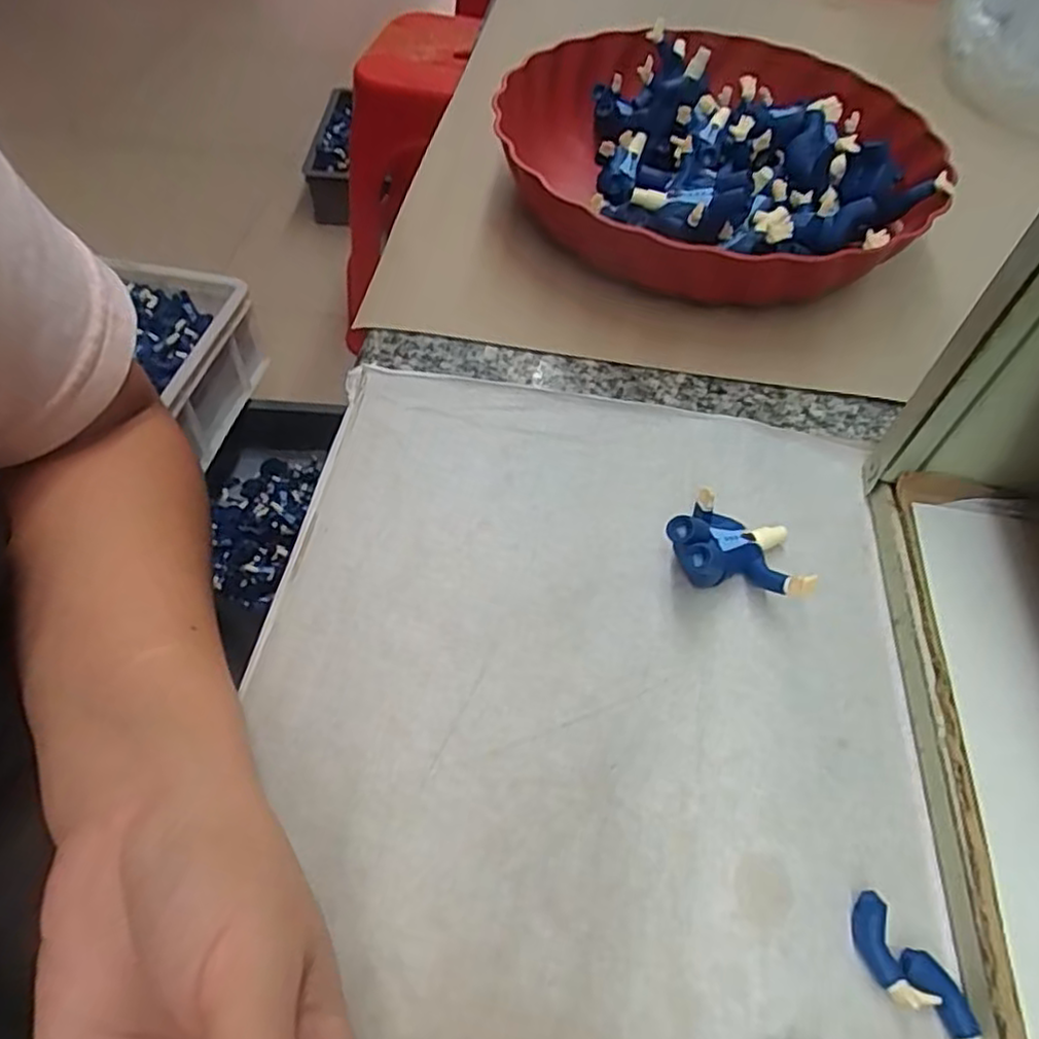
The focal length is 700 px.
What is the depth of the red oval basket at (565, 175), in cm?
40.2
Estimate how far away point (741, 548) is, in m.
0.254
